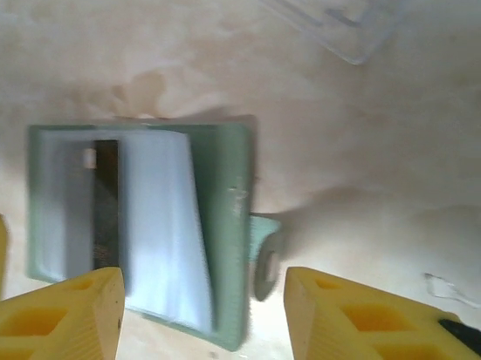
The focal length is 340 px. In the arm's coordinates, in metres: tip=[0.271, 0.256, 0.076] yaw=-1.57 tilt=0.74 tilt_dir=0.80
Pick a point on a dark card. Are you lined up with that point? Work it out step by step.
Dark card: pixel (106, 203)
Where the gripper would land if lowered straight down: (285, 241)
Error right in the image ~ -0.098 m
Error up in the image ~ 0.012 m
Image right, in the arm's axes = (cos(yaw), sin(yaw)) = (cos(-1.57), sin(-1.57)) = (0.001, -1.000)
Image up, in the arm's axes = (-sin(yaw), cos(yaw)) = (1.000, 0.001)
Move = error right * image right + error up * image up = -0.098 * (0.001, -1.000) + 0.012 * (1.000, 0.001) = (0.012, 0.098) m
New position = tip + move = (0.271, 0.256) + (0.012, 0.098) = (0.283, 0.354) m
Distance to move = sqrt(0.012**2 + 0.098**2) = 0.099 m
Lined up (within 0.02 m)? 0.099 >= 0.02, so no
